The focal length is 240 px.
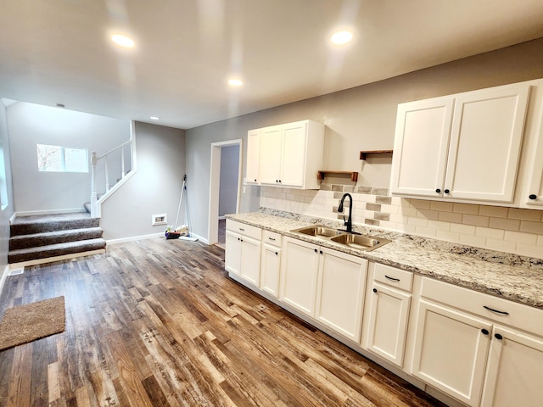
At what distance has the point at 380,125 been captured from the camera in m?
2.35

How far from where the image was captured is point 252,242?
2891mm

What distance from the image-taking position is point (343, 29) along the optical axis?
1575 mm

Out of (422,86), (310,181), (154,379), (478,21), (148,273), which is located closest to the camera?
(478,21)

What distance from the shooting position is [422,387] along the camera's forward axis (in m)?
1.72

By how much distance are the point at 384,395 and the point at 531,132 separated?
1.97m

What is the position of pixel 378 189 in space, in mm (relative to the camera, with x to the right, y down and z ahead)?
(1082, -141, 2377)

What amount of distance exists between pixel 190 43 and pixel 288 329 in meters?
2.67

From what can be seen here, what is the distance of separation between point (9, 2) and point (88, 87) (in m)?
1.64

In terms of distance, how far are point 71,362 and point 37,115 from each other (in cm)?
521

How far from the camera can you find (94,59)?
85.8 inches

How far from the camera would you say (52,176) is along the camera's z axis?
16.4 ft

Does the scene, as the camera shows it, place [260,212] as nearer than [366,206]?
No

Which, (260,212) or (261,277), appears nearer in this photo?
(261,277)

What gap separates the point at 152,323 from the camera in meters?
2.34

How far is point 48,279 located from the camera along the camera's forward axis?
3.17 metres

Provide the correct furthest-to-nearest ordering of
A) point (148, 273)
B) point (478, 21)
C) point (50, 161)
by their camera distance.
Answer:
1. point (50, 161)
2. point (148, 273)
3. point (478, 21)

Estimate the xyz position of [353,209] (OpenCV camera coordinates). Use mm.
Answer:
(889, 60, 2559)

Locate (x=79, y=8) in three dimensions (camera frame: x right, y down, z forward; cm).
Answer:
(-122, -124, 150)

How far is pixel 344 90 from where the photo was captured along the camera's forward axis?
8.57ft

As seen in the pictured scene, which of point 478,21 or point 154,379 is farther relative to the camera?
point 154,379

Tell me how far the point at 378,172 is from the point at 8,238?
17.4 ft

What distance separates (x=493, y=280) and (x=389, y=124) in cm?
153
